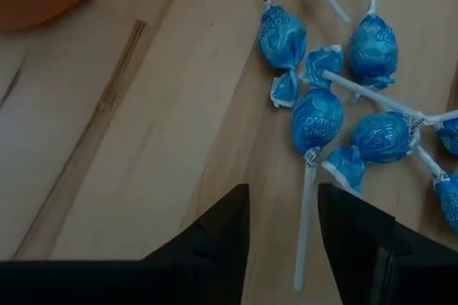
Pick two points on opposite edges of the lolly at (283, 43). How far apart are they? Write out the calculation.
True span: about 2.0 cm
Edge pixels: (258, 43), (306, 43)
Apparent span = 306 - 258 = 48 px
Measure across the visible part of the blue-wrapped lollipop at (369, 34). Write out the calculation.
True span: about 1.6 cm
Edge pixels: (353, 34), (394, 34)
Apparent span = 394 - 353 = 41 px
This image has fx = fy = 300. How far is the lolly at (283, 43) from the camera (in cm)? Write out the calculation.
Depth = focal length * true span / apparent span = 300 * 2.0 / 48 = 12.5 cm
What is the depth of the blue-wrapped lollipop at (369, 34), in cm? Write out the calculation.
Depth = focal length * true span / apparent span = 300 * 1.6 / 41 = 11.7 cm
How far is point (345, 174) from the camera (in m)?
0.11
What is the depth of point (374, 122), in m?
0.12
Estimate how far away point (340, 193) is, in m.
0.09
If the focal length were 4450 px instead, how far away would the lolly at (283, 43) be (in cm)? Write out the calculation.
Depth = focal length * true span / apparent span = 4450 * 2.0 / 48 = 185.4 cm
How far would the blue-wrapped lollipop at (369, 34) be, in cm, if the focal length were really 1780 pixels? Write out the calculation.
Depth = focal length * true span / apparent span = 1780 * 1.6 / 41 = 69.5 cm
